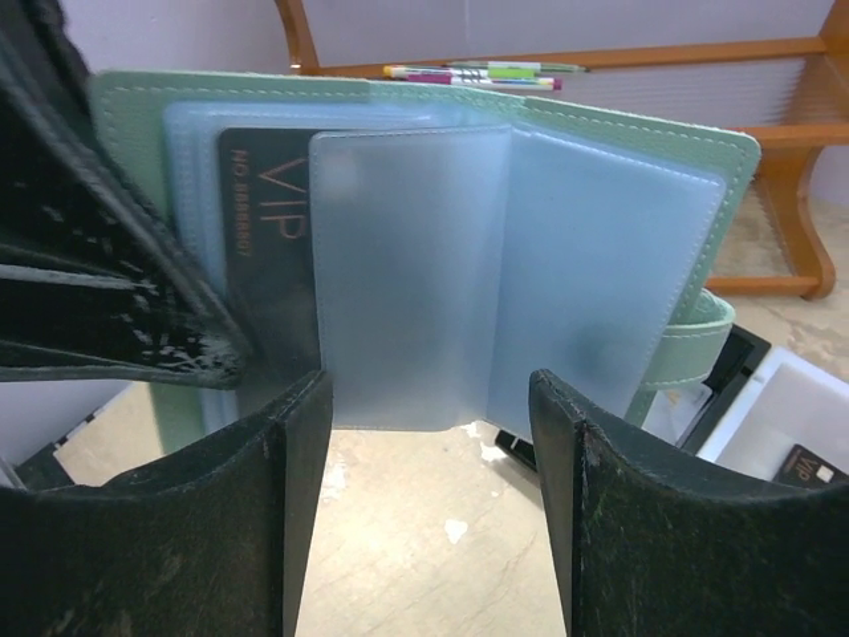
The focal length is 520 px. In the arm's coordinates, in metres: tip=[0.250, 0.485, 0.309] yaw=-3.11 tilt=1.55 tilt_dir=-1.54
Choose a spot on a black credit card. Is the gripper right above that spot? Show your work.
Black credit card: pixel (263, 162)
Where the gripper would land: (430, 387)
Gap right in the picture ≈ -0.028 m
Gap up in the picture ≈ 0.015 m
Picture right, in the arm's axes = (cos(yaw), sin(yaw)) = (cos(-3.11), sin(-3.11)) = (-1.000, -0.032)
Picture up, in the arm's axes = (-sin(yaw), cos(yaw)) = (0.032, -1.000)
Move = gap right × picture right + gap up × picture up = -0.028 × (-1.000, -0.032) + 0.015 × (0.032, -1.000) = (0.028, -0.014) m
Goal = tip + move = (0.250, 0.485) + (0.028, -0.014) = (0.278, 0.471) m
Length of the move = √(0.028² + (-0.014)²) = 0.031 m
Lined up (within 0.02 m)? 0.031 ≥ 0.02, so no
